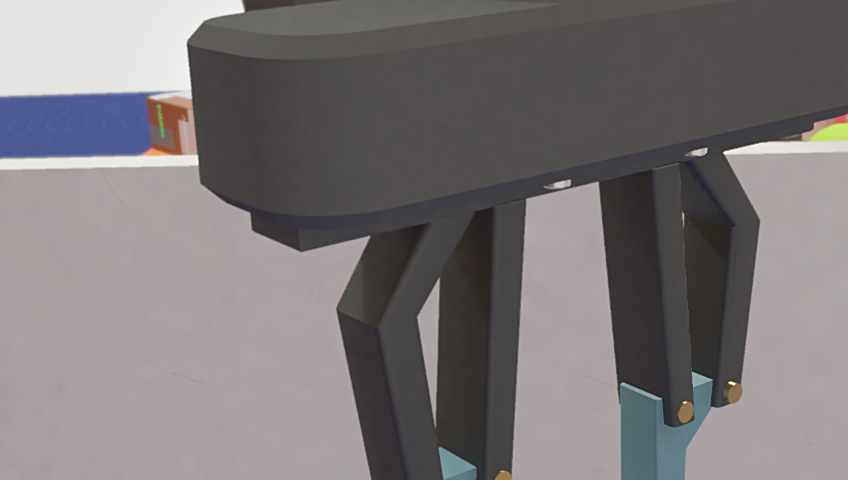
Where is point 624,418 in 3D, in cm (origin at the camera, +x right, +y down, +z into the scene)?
(4.4, 3.9, 28.3)

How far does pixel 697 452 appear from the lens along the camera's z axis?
2.019ft

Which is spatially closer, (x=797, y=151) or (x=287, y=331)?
(x=797, y=151)

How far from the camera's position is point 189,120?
1187 millimetres

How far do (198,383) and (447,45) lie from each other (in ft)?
1.544

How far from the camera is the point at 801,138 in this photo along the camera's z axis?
1.082 meters

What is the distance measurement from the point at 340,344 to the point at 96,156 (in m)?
4.344

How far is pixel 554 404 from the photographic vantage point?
619 mm

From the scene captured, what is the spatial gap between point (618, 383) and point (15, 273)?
1.425ft

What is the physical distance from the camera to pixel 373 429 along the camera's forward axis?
24.1cm

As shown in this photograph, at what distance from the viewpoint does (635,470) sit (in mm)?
284

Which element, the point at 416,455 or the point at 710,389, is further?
the point at 710,389

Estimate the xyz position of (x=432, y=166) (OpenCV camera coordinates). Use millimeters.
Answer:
(1, -12, 204)

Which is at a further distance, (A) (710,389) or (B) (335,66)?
(A) (710,389)

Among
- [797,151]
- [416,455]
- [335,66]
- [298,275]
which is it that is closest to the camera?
[335,66]

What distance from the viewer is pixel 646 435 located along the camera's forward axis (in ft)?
0.914

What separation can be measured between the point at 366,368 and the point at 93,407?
45.7cm

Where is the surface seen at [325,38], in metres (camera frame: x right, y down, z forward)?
(-0.015, -0.030, 0.194)

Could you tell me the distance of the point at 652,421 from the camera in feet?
0.905

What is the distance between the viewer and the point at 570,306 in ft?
1.980

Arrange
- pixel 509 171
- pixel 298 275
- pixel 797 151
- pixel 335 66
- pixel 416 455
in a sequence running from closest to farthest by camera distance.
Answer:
pixel 335 66 < pixel 509 171 < pixel 416 455 < pixel 797 151 < pixel 298 275

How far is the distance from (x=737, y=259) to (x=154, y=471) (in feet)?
1.490

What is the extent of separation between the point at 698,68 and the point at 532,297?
376 millimetres
